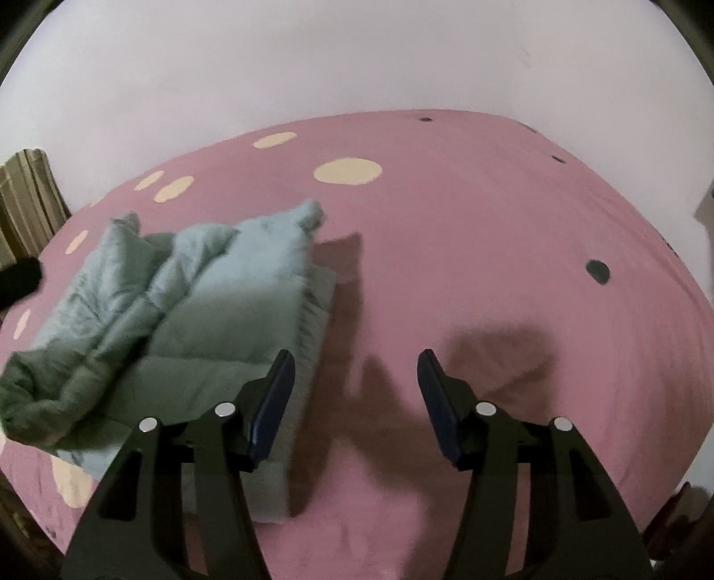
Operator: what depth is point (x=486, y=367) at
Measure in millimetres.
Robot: 181 millimetres
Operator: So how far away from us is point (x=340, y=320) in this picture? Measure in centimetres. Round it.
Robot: 22 centimetres
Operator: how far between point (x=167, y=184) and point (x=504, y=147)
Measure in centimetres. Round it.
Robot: 72 centimetres
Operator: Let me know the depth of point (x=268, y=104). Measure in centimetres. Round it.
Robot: 48 centimetres
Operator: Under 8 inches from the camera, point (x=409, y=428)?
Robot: Yes
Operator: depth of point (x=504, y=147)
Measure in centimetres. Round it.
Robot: 44 centimetres
